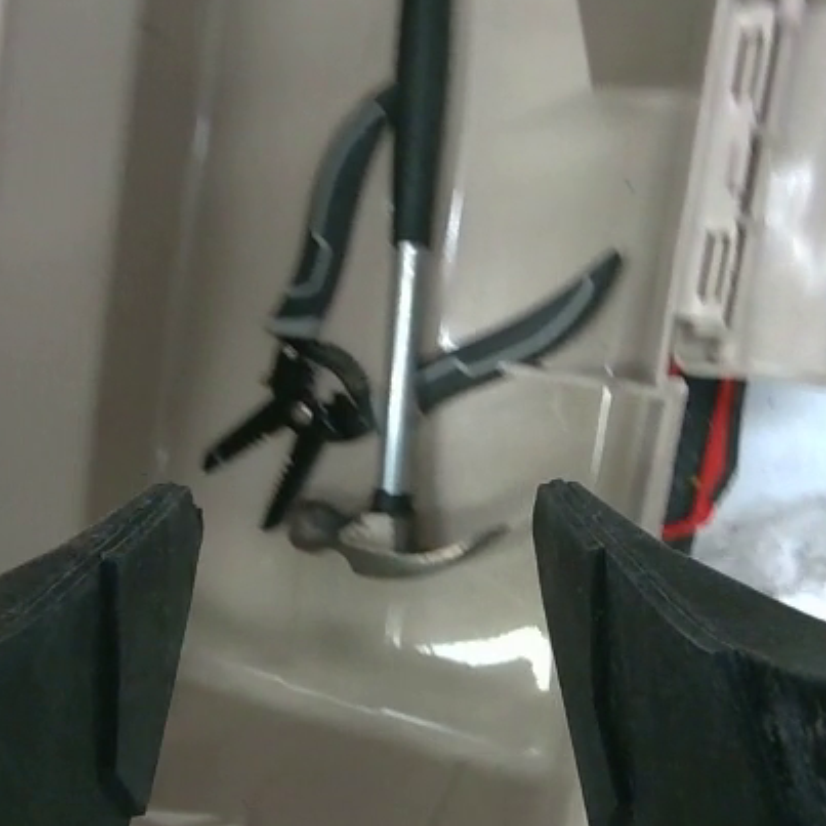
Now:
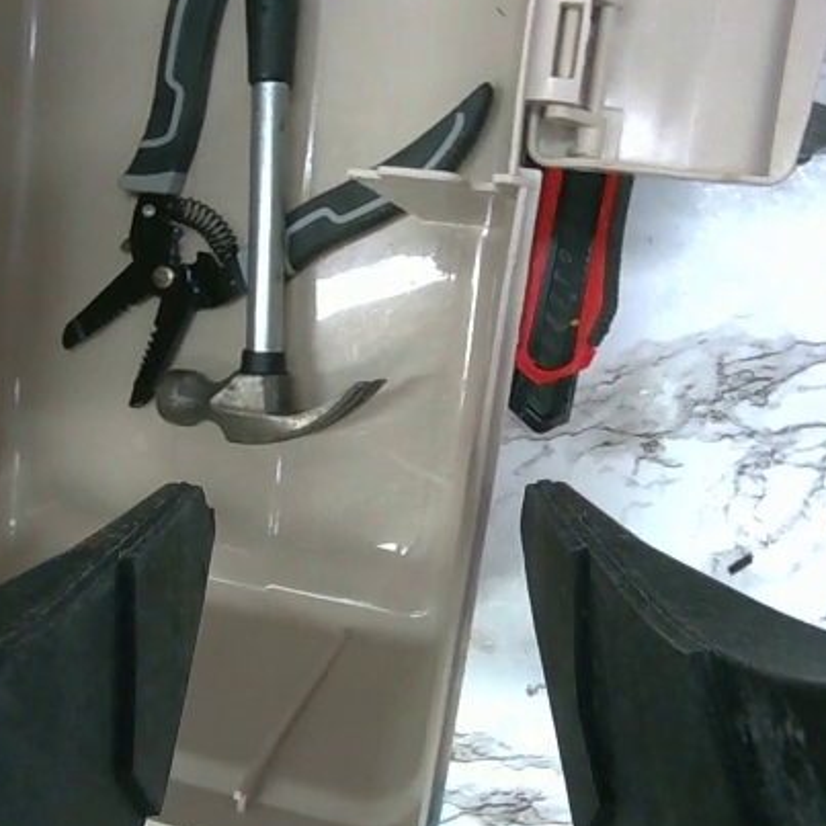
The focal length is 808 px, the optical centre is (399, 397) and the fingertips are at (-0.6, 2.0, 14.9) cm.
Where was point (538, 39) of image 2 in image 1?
[686, 258]
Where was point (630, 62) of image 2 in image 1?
[770, 280]
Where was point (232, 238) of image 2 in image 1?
[367, 382]
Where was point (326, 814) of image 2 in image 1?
out of view
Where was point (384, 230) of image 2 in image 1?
[512, 382]
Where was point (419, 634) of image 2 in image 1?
[530, 771]
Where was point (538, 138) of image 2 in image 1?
[680, 344]
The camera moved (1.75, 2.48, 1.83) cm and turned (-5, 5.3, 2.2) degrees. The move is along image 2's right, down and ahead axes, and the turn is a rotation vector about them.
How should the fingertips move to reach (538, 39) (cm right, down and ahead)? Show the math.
Same point in image 1: (686, 258)
Lens distortion: small
Without the rotation = (686, 258) rotated by (5, -5.3, -2.2) degrees = (602, 180)
Parallax in y = 180 - 39 = 141 px
Pixels from centre = 180 - 397 = -217 px
Depth = (focal length · move down - pixels from centre · move ahead) / parallax = (808 · 2.48 - (-217) · 1.83) / 141 = (2003.84 - (-397.11)) / 141 = 2400.95 / 141 = 17.0 cm
Right of the camera = (x - centre x) · depth / focal length = (538 - 399) · 17.0 / 808 = 2.9 cm
Down from the camera = (y - centre y) · depth / focal length = (39 - 397) · 17.0 / 808 = -7.5 cm
From the fingertips = (right, down, depth) - fingertips = (2.9, -7.5, 17.0) - (-0.6, 2.0, 14.9) = (3.5, -9.5, 2.1) cm
If I closed now, would that point be between the fingertips? no
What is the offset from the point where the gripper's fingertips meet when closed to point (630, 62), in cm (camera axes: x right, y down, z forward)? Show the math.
Same point in image 1: (770, 280)
Lens distortion: small
Without the rotation = (770, 280) rotated by (5, -5.3, -2.2) degrees = (682, 200)
Parallax in y = 200 - 62 = 138 px
Pixels from centre = 200 - 397 = -197 px
Depth = (focal length · move down - pixels from centre · move ahead) / parallax = (808 · 2.48 - (-197) · 1.83) / 138 = (2003.84 - (-360.51)) / 138 = 2364.35 / 138 = 17.1 cm
Right of the camera = (x - centre x) · depth / focal length = (630 - 399) · 17.1 / 808 = 4.9 cm
Down from the camera = (y - centre y) · depth / focal length = (62 - 397) · 17.1 / 808 = -7.1 cm
From the fingertips = (right, down, depth) - fingertips = (4.9, -7.1, 17.1) - (-0.6, 2.0, 14.9) = (5.5, -9.1, 2.2) cm
If I closed now, would that point be between the fingertips? no
